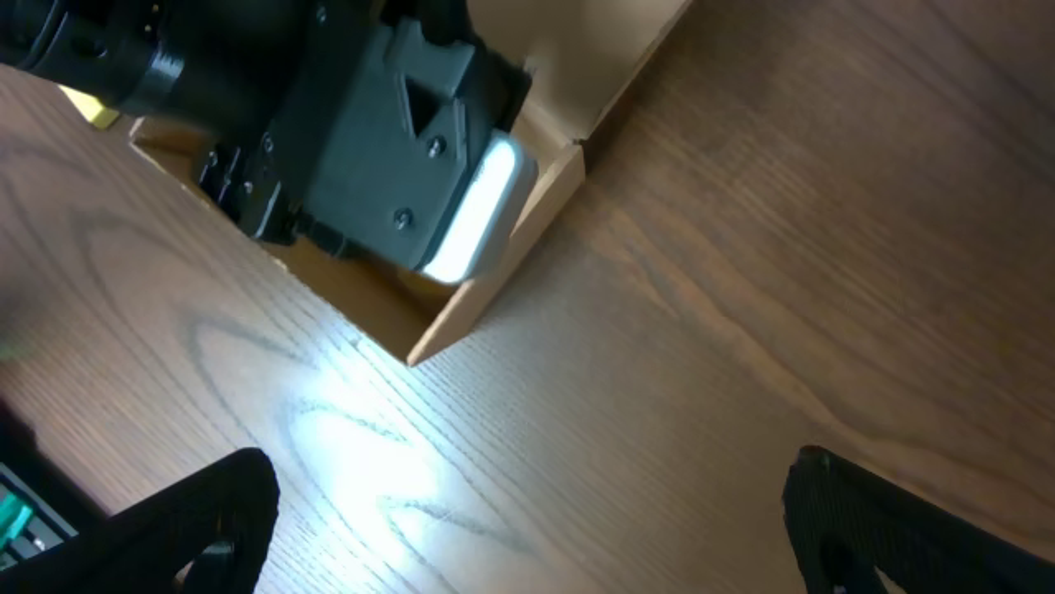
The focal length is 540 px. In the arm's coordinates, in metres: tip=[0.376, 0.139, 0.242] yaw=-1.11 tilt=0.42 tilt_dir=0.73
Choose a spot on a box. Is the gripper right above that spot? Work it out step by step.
Box: at (584, 42)
Going straight down, the gripper lands at: (571, 340)
Offset right in the image ≈ 0.008 m
Offset up in the image ≈ 0.142 m
Image right, in the arm's axes = (cos(yaw), sin(yaw)) = (cos(-1.11), sin(-1.11)) = (0.445, -0.896)
Image up, in the arm's axes = (-sin(yaw), cos(yaw)) = (0.896, 0.445)
Move = offset right × image right + offset up × image up = 0.008 × (0.445, -0.896) + 0.142 × (0.896, 0.445) = (0.131, 0.056) m
Goal = tip + move = (0.376, 0.139) + (0.131, 0.056) = (0.507, 0.195) m
Distance to move = √(0.131² + 0.056²) = 0.142 m
Lined up (within 0.02 m)? 0.142 ≥ 0.02, so no
